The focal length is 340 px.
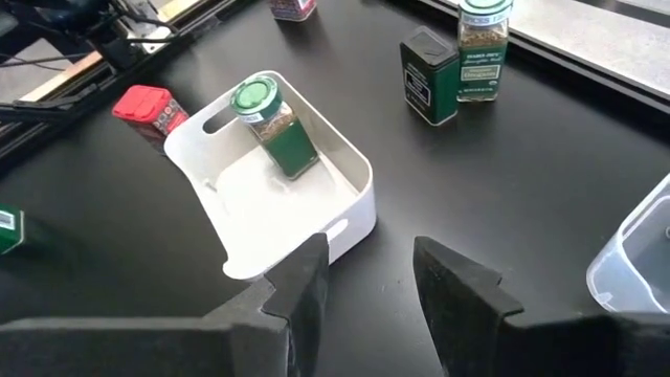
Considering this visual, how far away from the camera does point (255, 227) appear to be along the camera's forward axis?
352 mm

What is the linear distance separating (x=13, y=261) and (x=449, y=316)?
0.564 m

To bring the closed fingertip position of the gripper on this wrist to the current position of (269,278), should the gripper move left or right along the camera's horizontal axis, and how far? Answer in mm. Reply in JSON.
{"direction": "left", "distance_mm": 26}

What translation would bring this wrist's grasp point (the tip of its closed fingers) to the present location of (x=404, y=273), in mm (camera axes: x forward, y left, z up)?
(184, -46, -55)

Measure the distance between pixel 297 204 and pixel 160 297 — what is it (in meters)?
0.169

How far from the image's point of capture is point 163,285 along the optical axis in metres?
0.350

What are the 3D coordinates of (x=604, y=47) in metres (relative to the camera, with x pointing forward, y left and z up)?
(1.358, -1.075, 0.573)

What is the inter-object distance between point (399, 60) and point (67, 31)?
0.466 m

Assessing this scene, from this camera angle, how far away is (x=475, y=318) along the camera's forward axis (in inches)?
2.59

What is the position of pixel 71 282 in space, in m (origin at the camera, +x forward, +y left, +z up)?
(0.385, 0.307, -0.107)

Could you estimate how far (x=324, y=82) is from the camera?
0.445 metres

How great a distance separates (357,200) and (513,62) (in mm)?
272

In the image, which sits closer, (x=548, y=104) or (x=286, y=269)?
(x=286, y=269)

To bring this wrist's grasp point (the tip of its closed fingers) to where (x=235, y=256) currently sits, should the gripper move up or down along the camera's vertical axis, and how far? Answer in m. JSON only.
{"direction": "down", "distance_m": 0.036}

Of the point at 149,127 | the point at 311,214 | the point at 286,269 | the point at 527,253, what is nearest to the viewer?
the point at 286,269

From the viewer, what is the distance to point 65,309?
1.205 ft

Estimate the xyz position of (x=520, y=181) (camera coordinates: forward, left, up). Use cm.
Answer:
(30.8, -16.6, 0.7)

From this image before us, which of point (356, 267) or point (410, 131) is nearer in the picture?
point (356, 267)

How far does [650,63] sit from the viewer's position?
1264 mm

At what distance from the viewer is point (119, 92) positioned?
563mm

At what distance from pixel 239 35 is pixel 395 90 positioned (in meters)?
0.310

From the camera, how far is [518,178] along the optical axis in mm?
310

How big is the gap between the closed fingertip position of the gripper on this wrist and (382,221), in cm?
21.7

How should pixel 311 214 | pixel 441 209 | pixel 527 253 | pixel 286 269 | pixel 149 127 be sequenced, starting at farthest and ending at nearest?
pixel 149 127 → pixel 311 214 → pixel 441 209 → pixel 527 253 → pixel 286 269

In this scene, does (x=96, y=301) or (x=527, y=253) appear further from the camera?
(x=96, y=301)

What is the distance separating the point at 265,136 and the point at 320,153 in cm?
8.2

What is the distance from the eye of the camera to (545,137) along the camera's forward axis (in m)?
0.323
